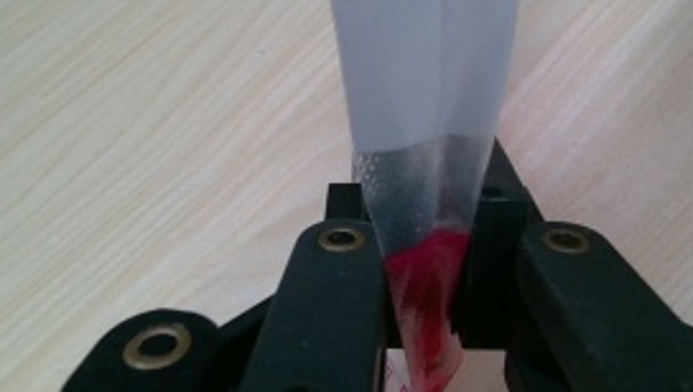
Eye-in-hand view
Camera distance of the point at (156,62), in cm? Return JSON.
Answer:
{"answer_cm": 27.8}
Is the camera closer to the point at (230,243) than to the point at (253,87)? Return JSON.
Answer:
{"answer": true}
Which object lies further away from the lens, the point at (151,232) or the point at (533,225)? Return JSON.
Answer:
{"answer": "point at (151,232)"}
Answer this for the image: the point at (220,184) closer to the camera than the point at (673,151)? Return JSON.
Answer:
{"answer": false}
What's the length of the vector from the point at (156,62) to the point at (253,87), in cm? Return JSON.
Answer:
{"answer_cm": 6.5}
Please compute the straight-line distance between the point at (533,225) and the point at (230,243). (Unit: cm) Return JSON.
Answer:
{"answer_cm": 14.7}
